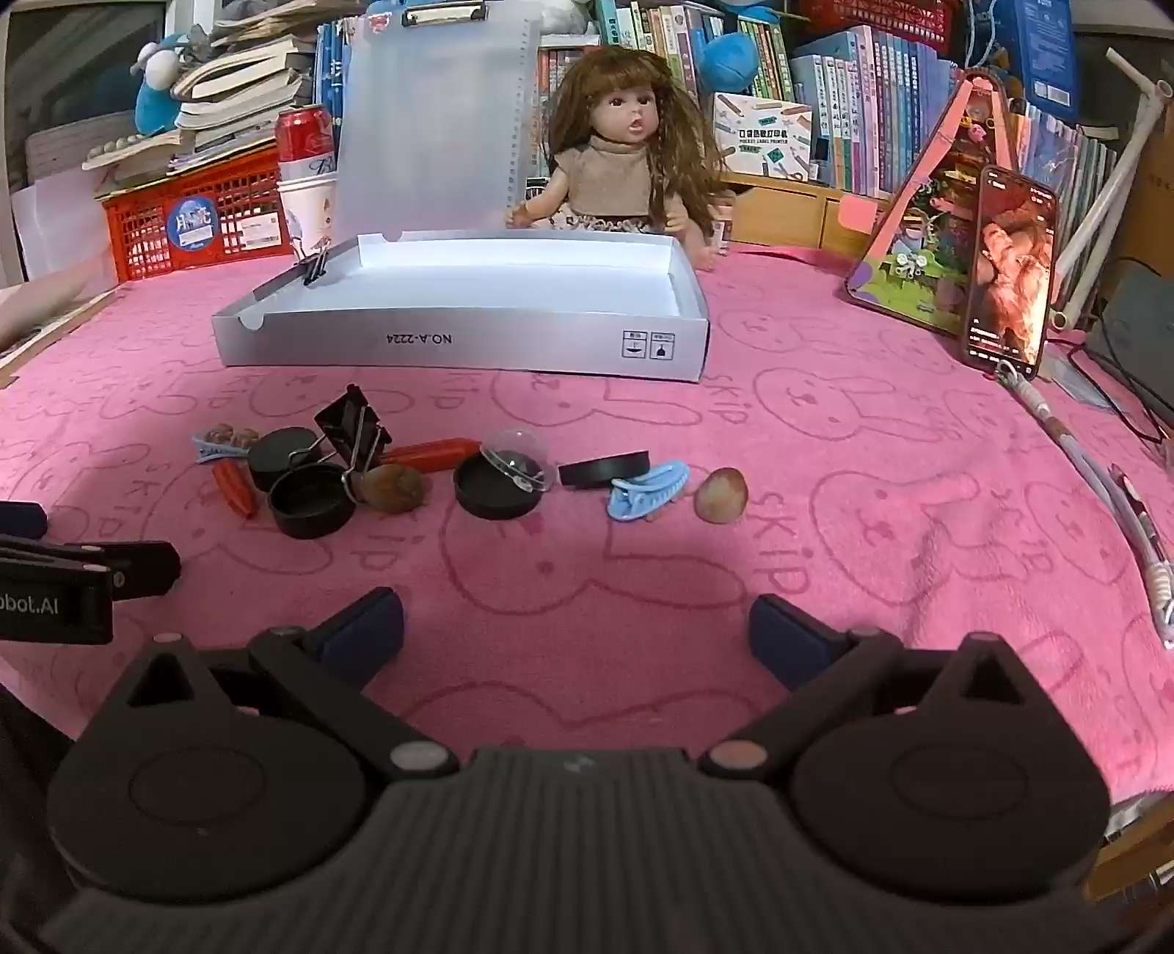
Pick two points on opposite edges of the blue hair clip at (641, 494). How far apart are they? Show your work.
Real span ≈ 3.1 cm
Endpoints: (608, 505), (686, 480)
Apparent span = √((686 − 608)² + (505 − 480)²) = 82 px
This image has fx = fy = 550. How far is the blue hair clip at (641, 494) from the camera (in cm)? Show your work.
Distance = focal length × real span ÷ apparent span = 550 × 3.1 ÷ 82 = 20.8 cm
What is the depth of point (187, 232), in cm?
56.4
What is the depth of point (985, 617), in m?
0.152
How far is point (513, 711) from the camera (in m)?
0.134
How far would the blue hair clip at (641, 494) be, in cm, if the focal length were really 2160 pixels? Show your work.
Distance = focal length × real span ÷ apparent span = 2160 × 3.1 ÷ 82 = 81.7 cm
